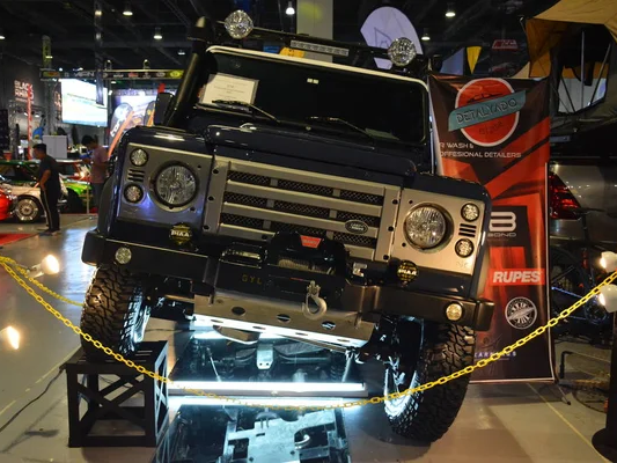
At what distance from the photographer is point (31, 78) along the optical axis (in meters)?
26.4

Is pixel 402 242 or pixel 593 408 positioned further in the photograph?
pixel 593 408

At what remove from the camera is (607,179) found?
5.89m

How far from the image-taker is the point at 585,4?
5.58 m

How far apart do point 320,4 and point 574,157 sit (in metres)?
4.59

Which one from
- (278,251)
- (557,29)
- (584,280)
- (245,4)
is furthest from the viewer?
(245,4)

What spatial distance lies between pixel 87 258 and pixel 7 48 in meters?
26.3

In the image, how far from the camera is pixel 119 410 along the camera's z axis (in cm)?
314

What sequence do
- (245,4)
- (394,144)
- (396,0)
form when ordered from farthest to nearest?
(396,0) → (245,4) → (394,144)

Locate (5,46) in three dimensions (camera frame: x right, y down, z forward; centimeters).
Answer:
(-1332, -811, 2421)

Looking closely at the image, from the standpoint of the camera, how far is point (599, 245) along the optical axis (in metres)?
5.74

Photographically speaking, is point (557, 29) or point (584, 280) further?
point (557, 29)

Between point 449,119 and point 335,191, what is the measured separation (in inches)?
62.0

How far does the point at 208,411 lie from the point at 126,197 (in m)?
1.58

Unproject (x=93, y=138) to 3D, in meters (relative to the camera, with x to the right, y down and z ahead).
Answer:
(-4.33, -1.87, 11.13)

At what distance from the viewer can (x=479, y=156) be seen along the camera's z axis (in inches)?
160

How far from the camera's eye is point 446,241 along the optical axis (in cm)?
290

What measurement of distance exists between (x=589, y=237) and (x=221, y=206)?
4464 millimetres

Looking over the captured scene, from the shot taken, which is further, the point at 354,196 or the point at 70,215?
the point at 70,215

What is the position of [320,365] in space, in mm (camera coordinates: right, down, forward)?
(89, 1037, 4340)

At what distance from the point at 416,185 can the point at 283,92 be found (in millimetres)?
1440

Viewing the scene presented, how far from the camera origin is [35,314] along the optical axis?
221 inches

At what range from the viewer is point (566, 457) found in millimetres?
3300
